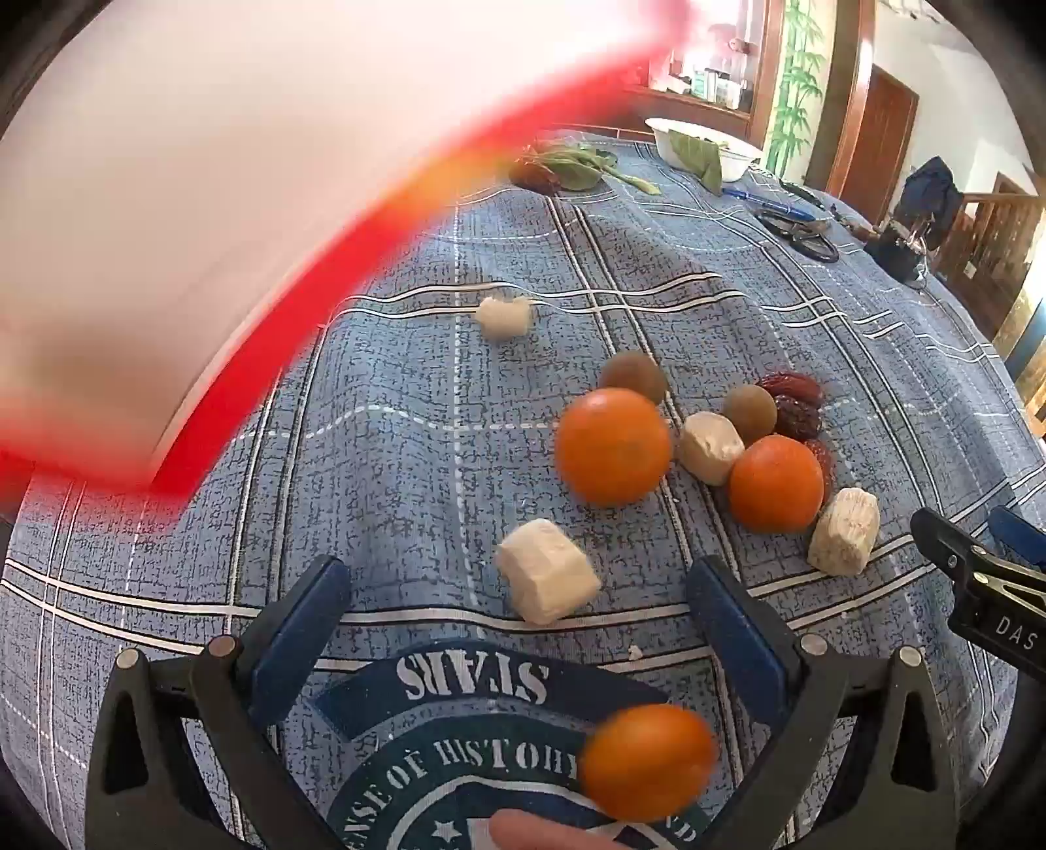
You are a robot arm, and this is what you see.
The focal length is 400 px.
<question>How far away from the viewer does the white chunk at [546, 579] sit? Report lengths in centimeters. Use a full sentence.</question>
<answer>Seen from the camera, the white chunk at [546, 579] lies at a depth of 9.0 centimeters.</answer>
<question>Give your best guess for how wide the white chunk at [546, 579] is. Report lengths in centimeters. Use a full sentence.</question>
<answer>To grasp the white chunk at [546, 579], the gripper must open about 2.0 centimeters.</answer>
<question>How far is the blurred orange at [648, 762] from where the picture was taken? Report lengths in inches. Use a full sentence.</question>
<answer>The distance from the camera to the blurred orange at [648, 762] is 2.4 inches.</answer>
